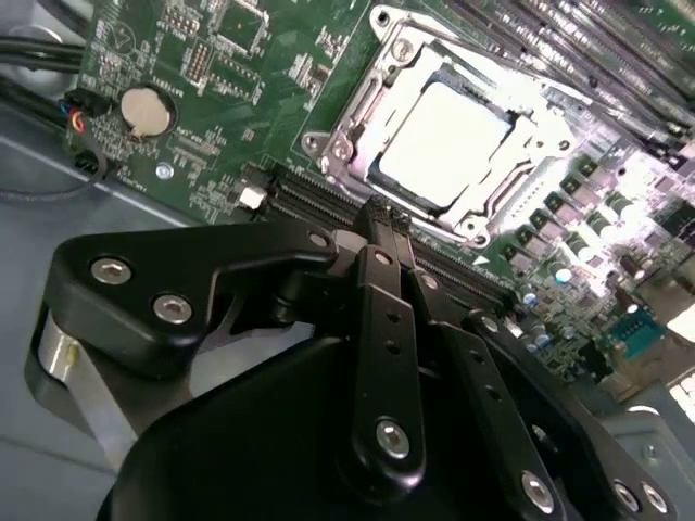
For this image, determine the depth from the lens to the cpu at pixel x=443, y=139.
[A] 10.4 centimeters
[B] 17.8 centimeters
[B]
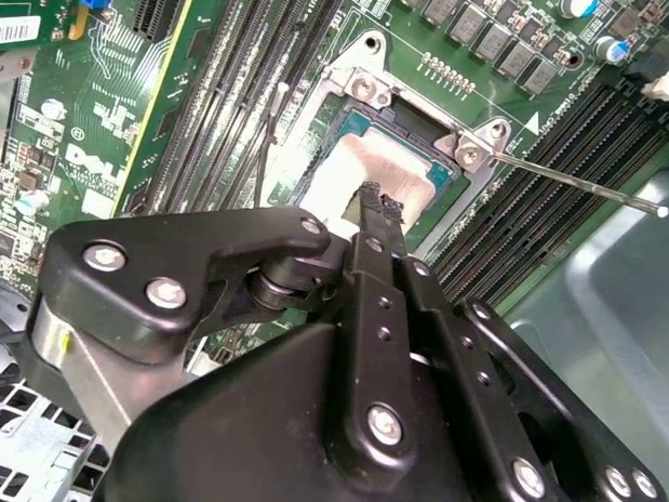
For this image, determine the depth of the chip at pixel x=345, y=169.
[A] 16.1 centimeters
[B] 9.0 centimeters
[A]
